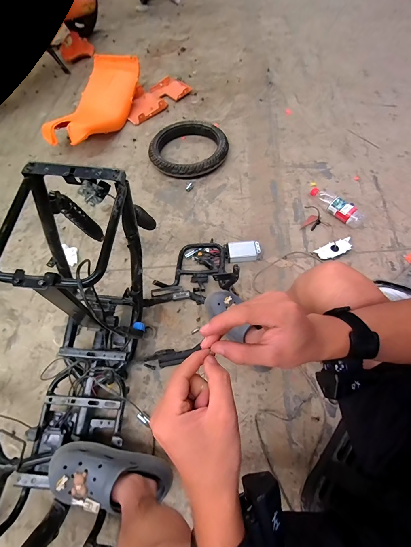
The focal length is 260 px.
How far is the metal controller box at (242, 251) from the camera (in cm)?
94.9
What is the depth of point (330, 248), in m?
0.92
